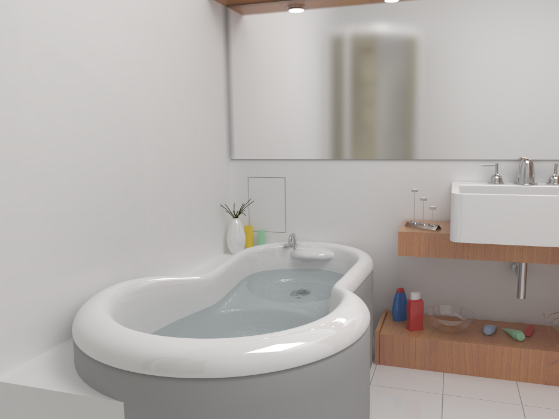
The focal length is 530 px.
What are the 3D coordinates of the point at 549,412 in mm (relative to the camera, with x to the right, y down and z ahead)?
(1151, 869, 2270)

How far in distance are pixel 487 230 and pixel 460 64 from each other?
0.94m

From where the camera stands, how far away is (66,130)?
1.84 m

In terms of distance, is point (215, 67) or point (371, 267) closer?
point (371, 267)

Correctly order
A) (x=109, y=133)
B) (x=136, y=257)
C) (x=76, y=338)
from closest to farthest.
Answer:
(x=76, y=338) → (x=109, y=133) → (x=136, y=257)

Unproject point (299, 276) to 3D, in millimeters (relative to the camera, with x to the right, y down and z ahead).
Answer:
(109, 362, 2848)

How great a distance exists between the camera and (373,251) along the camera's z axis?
9.97 feet

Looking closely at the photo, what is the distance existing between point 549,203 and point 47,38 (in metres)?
2.02

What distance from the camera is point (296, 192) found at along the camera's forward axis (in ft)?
10.3

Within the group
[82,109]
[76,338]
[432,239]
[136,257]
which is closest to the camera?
[76,338]

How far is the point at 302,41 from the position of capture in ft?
9.78

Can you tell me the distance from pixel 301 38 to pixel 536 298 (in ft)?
6.22

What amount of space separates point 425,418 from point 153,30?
80.7 inches

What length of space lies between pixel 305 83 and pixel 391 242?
3.35 ft

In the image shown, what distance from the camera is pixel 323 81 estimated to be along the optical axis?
2.98 meters

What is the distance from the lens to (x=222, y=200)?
3.12 meters

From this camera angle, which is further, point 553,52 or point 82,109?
point 553,52

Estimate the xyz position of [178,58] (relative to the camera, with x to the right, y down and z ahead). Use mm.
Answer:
(-489, -734, 2580)

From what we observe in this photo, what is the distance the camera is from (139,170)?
229 cm

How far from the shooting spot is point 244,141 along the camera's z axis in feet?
10.4

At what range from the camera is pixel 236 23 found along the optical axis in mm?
3083

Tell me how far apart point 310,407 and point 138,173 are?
1277mm

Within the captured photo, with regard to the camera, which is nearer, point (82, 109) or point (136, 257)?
point (82, 109)
